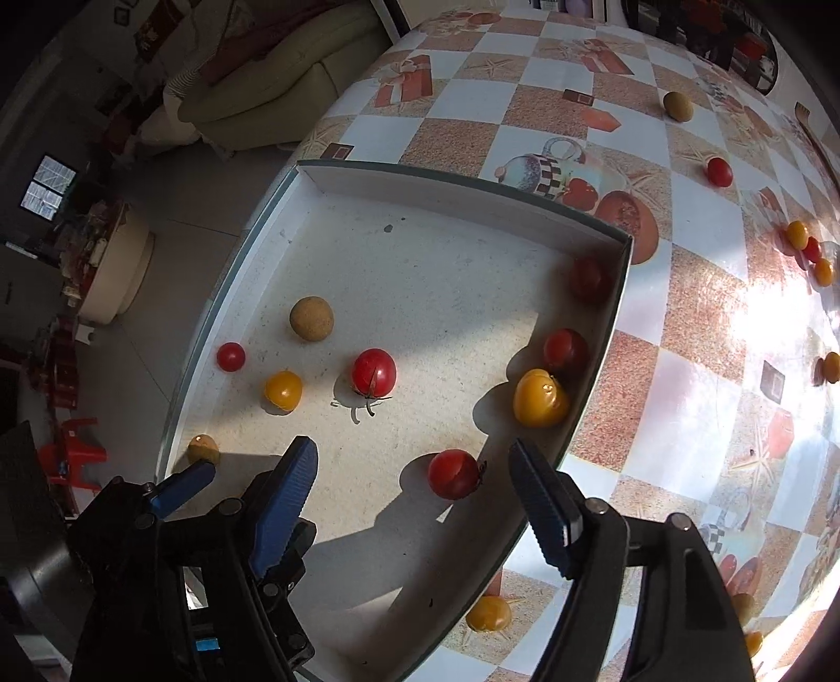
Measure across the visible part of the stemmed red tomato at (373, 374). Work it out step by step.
Physical size ≈ 2.3 cm
Edges: (359, 394), (388, 354)
Size in pixels = √((388 − 359)² + (394 − 354)²) = 49 px
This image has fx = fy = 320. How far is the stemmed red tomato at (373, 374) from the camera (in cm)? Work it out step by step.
Distance = focal length × physical size / size in pixels = 320 × 2.3 / 49 = 15.0 cm
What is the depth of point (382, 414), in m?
0.163
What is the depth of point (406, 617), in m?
0.137
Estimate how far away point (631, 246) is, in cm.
10.9
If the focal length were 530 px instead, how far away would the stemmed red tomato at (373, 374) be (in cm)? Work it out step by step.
Distance = focal length × physical size / size in pixels = 530 × 2.3 / 49 = 24.9 cm
